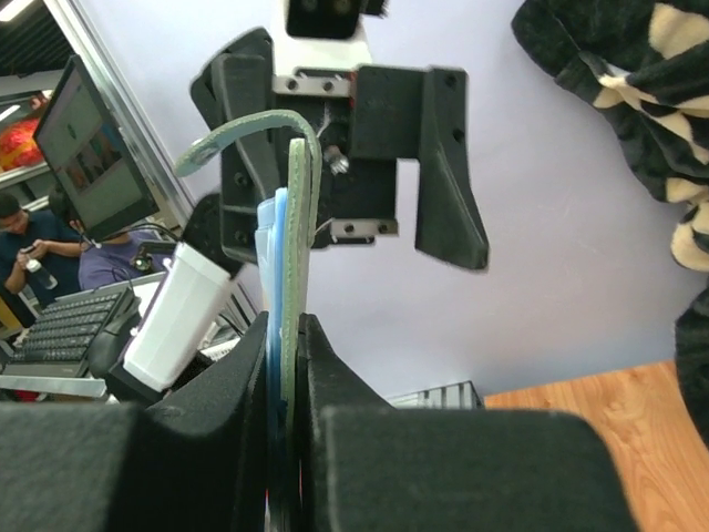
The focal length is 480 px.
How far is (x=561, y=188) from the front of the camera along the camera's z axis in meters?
0.643

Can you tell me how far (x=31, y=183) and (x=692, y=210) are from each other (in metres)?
4.382

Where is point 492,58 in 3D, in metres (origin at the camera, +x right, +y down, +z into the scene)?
(0.164, -0.249, 0.584)

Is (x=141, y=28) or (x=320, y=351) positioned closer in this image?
(x=320, y=351)

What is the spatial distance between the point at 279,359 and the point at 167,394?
1.353ft

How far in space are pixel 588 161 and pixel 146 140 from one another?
0.612 meters

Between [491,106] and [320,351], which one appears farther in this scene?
[491,106]

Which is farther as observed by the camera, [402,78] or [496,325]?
[496,325]

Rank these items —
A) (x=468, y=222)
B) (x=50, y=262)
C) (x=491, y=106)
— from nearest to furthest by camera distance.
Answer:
(x=468, y=222), (x=491, y=106), (x=50, y=262)

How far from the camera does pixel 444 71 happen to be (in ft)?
0.845

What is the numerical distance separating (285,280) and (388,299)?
657 millimetres

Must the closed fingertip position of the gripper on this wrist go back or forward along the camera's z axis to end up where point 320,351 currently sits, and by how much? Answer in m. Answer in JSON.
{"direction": "back", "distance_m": 0.039}

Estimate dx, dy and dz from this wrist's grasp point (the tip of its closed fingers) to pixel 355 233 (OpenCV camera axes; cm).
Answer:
(2.0, -3.7, 12.7)

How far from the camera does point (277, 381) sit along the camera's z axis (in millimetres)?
104

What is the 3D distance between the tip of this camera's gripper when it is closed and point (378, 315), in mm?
636

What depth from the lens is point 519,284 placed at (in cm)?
71.4

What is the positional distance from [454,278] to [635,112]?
1.005 feet

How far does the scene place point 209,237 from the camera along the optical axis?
1.214ft

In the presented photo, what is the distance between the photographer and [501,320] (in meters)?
0.745

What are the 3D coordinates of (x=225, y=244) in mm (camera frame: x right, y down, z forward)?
(-68, -11, 244)

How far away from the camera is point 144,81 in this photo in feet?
2.196

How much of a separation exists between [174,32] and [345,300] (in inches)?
18.39

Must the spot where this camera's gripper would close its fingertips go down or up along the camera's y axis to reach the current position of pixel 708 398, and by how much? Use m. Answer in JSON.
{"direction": "down", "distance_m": 0.134}

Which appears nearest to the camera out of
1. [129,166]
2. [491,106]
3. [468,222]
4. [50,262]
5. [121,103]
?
[468,222]

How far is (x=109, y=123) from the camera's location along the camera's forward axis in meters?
0.547

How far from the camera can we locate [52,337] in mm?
710

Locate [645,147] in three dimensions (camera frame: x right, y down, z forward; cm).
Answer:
(31.2, -12.8, 54.2)
